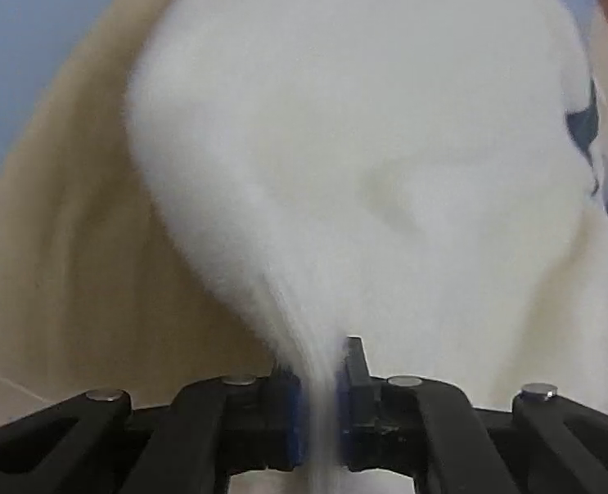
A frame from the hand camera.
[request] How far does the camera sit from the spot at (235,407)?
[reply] The depth is 10.6 centimetres.
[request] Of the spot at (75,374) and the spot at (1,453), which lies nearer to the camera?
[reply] I'd say the spot at (1,453).
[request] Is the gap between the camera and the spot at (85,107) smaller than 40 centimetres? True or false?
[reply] true
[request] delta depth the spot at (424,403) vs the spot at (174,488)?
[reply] 2.9 centimetres farther.
